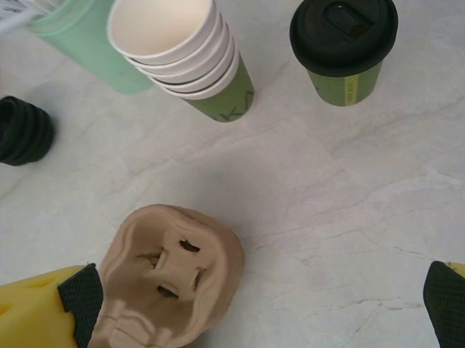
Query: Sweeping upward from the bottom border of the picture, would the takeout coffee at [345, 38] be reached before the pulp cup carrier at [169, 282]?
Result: no
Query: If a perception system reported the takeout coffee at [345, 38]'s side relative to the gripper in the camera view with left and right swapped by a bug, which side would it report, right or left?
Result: left
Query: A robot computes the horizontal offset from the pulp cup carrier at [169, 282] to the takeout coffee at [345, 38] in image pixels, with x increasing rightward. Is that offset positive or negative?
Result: positive
